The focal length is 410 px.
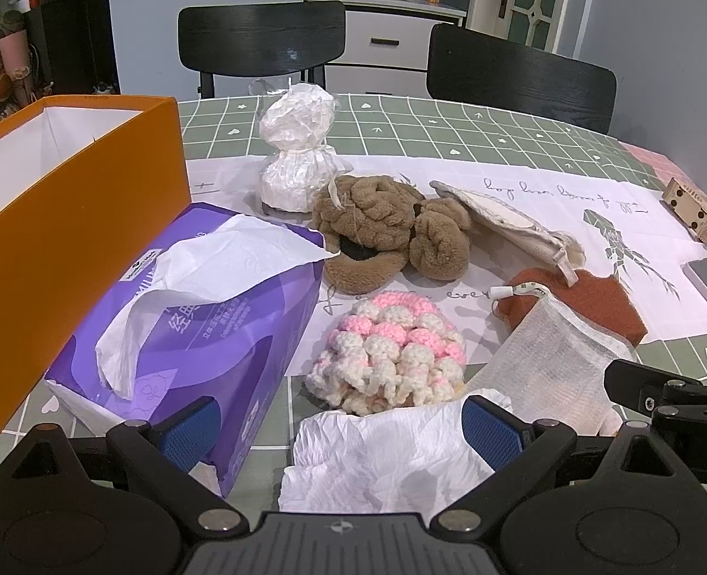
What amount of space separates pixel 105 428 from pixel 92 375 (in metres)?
0.027

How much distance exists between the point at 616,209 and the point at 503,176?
0.169 m

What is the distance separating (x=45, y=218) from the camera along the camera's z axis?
0.638ft

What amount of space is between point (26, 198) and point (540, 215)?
45.7cm

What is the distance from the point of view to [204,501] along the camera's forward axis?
0.210 ft

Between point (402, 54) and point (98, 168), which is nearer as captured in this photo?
point (98, 168)

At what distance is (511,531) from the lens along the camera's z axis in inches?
2.03

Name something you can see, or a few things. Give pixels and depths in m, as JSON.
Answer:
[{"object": "open orange box", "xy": [38, 266], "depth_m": 0.199}, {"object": "crumpled white tissue", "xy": [383, 452], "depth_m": 0.179}, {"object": "table", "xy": [449, 123], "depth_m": 0.560}, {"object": "knotted white plastic bag", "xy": [298, 151], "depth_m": 0.333}, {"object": "fuzzy brown plush", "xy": [383, 233], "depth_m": 0.304}, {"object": "purple tissue pack", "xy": [197, 315], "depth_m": 0.172}]

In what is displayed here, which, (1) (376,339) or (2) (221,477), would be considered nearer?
(2) (221,477)

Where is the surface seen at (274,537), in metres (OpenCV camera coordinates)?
(-0.012, 0.037, 0.053)

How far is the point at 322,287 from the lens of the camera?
0.996ft

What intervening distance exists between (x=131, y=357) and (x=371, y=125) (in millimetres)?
470

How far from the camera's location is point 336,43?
879 millimetres

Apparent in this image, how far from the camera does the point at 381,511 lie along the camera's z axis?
0.490 feet

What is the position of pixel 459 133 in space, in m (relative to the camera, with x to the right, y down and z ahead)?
(0.150, -0.217, 0.541)

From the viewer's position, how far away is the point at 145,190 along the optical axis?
0.279 metres

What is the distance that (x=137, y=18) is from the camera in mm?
1367

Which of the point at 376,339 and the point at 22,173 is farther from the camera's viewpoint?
the point at 22,173
